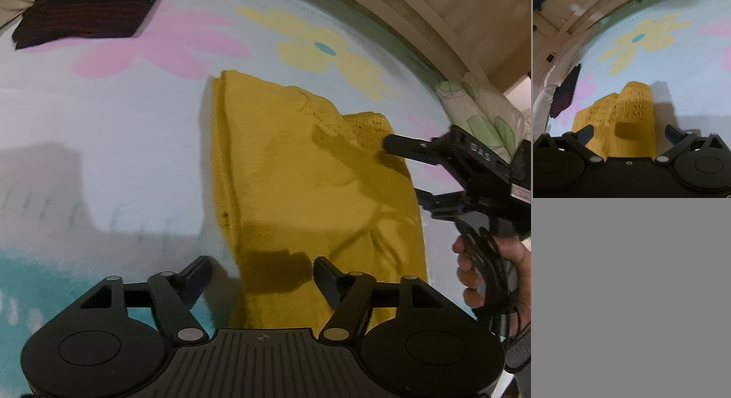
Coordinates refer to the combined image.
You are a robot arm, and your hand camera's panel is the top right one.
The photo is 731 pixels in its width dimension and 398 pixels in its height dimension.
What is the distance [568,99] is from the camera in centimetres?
39.7

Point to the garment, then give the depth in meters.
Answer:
(633, 121), 0.144 meters

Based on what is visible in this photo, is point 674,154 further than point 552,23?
No

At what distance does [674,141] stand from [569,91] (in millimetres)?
437

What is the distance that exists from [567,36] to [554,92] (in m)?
0.682

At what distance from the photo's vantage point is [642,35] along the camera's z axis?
1.067 feet

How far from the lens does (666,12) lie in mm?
325

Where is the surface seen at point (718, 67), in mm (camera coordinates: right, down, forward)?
(145, -55, 147)

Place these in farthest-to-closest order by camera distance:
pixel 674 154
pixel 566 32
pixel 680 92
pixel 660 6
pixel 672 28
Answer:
pixel 566 32 > pixel 660 6 > pixel 672 28 > pixel 680 92 > pixel 674 154

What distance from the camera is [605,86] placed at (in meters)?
0.304

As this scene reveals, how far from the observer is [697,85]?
0.522 ft

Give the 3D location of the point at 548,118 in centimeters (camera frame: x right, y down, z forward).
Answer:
(-46.3, 10.5, 50.3)

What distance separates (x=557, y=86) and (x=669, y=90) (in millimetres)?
630

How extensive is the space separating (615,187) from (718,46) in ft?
0.849

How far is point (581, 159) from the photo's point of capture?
0.174ft

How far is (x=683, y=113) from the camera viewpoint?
0.505 feet

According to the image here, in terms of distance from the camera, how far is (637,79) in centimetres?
24.4

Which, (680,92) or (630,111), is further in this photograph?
(680,92)
